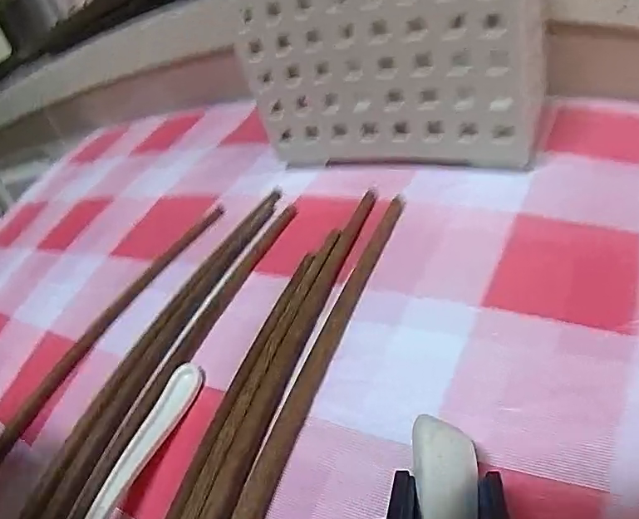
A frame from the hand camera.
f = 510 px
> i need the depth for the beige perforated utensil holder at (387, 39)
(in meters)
Its depth is about 0.216 m.
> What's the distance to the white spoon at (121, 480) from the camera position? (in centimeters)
16.2 cm from the camera.
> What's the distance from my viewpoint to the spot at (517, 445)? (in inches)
About 5.2 in from the camera.
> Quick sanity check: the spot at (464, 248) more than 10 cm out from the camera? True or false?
True.
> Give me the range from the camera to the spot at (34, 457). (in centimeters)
That's 19.4 cm.
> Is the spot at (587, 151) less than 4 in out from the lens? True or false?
False.
